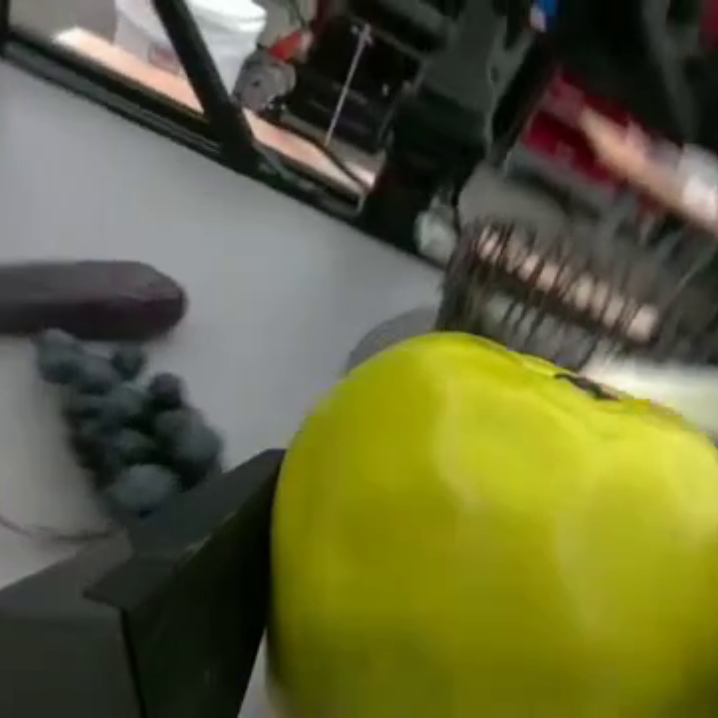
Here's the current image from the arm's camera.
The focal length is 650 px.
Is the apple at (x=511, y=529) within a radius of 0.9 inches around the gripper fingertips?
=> no
